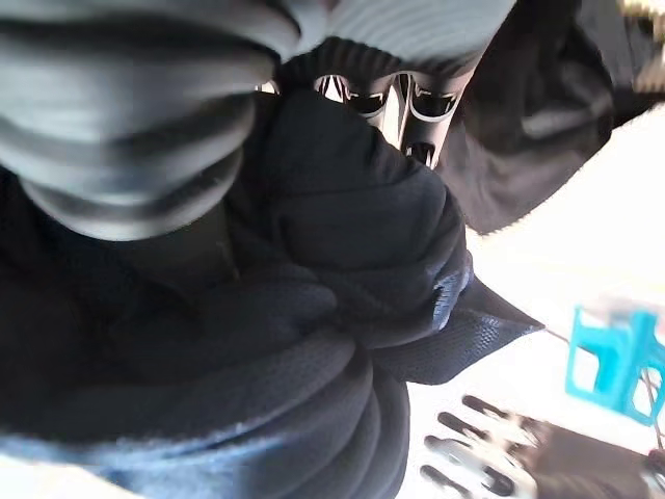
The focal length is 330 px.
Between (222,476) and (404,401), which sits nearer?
(222,476)

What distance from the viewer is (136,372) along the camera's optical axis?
0.063 m

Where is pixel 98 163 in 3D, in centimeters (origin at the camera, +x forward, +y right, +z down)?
(4.8, -3.2, -1.5)

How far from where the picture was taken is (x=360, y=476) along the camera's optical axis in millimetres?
72

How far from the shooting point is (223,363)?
0.063m

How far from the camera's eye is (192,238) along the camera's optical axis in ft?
0.217

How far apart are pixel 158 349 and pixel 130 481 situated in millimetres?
24

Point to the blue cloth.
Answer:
(311, 311)

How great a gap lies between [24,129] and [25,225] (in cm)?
2.9

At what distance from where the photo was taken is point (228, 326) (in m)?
0.065

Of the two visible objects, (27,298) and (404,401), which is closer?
(27,298)

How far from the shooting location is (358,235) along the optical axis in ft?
0.249

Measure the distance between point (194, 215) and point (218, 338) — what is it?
0.079 ft

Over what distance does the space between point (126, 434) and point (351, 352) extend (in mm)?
43

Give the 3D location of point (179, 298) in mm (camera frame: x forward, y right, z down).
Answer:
(70, -29, 7)

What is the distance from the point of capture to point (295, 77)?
8.2 centimetres

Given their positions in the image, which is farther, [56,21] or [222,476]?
[222,476]

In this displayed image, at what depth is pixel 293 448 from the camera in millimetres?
62
